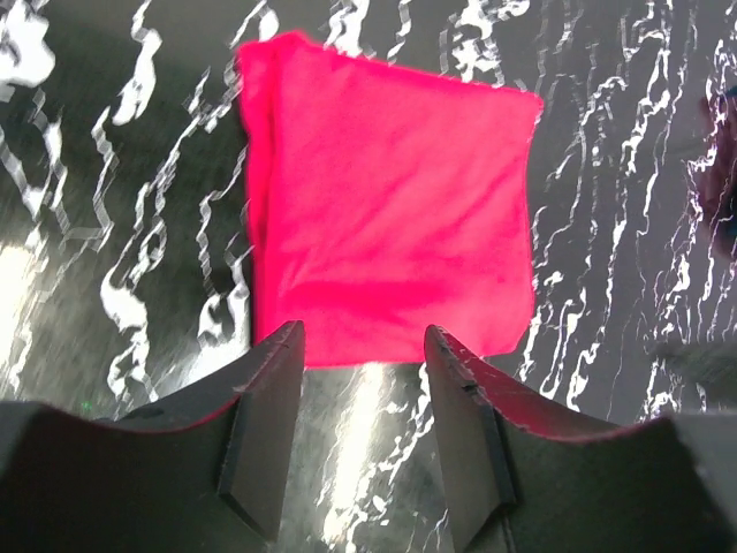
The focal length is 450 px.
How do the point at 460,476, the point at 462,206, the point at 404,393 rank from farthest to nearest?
the point at 404,393
the point at 462,206
the point at 460,476

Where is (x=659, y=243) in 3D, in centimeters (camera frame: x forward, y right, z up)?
(47.7, 31.0, 4.0)

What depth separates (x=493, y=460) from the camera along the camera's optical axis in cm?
7.3

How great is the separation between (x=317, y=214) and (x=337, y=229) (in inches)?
0.63

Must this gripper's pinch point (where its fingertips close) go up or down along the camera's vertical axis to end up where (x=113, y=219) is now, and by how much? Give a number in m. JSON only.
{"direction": "up", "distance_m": 0.053}

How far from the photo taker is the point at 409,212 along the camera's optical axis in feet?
0.980

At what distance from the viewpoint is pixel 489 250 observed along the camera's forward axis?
32.4 centimetres

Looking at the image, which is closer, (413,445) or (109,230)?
(109,230)

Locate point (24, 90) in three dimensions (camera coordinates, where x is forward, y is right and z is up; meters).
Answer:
(0.227, -0.176, 0.097)

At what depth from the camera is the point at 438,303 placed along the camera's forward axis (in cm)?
30.7

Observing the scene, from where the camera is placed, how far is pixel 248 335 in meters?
0.282

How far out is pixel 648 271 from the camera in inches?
18.50

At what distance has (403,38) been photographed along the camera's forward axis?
0.327m

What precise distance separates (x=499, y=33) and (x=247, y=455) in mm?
392

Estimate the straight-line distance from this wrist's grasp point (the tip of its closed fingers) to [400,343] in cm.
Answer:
15.3

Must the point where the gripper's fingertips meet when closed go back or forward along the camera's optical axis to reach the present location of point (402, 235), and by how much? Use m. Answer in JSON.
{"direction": "forward", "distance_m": 0.148}

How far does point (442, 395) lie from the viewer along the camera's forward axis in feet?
0.396

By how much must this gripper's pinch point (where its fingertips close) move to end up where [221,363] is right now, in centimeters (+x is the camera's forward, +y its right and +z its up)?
(12.6, -8.9, -3.1)

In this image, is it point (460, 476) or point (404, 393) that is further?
point (404, 393)

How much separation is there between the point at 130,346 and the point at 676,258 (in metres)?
0.536

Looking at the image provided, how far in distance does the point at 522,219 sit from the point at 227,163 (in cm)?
21.2

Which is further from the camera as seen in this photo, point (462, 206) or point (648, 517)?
point (462, 206)

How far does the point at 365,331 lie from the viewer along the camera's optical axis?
0.286 meters

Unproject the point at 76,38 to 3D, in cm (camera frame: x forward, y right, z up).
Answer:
(23.6, -15.6, 12.9)

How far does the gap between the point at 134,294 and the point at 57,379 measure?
0.058m

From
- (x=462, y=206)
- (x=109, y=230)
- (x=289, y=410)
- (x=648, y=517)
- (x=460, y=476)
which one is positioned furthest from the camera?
(x=462, y=206)
